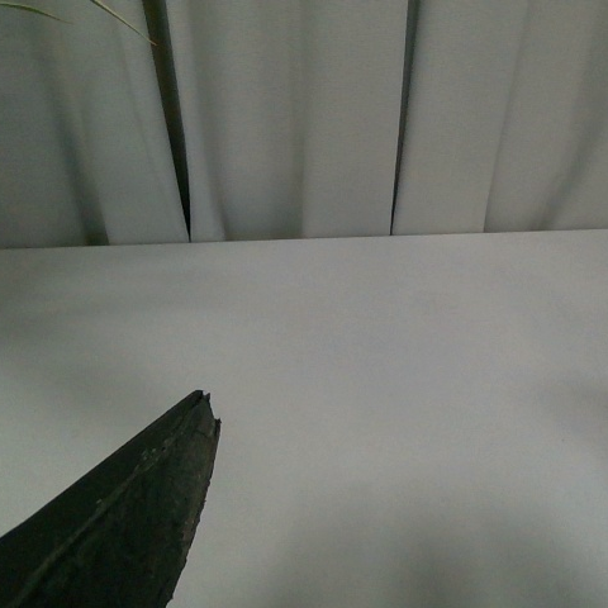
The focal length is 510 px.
how much to nudge the hand left or right for the thin green leaf near (142, 34)
(1) 19.0 centimeters left (2) 19.0 centimeters right
Answer:
1
Project the fingertip-to-thin green leaf near (142, 34) vector onto the approach axis: how long is it?
(1) 313.7 centimeters (2) 155.2 centimeters (3) 37.9 centimeters (4) 76.7 centimeters
Answer:
3
Where is the thin green leaf near (142, 34) vertically relative to where my hand is pointing, in the wrist camera image?
(1) 5.8 centimeters up (2) 5.8 centimeters down
Answer:
1
